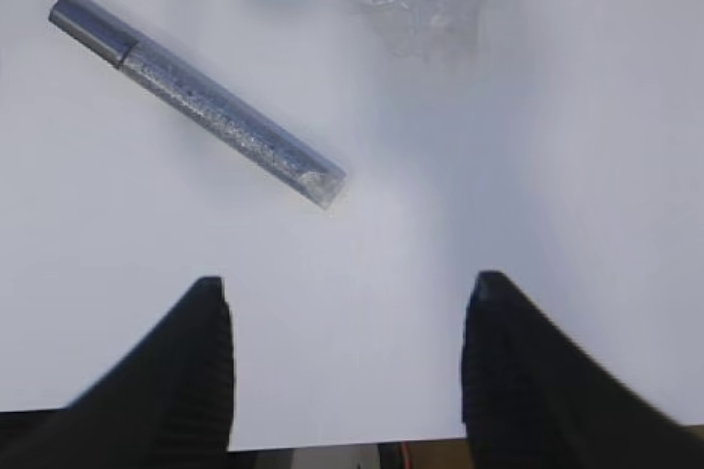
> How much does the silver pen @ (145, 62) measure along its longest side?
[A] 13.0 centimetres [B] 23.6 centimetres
[A]
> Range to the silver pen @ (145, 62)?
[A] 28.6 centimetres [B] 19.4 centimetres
[A]
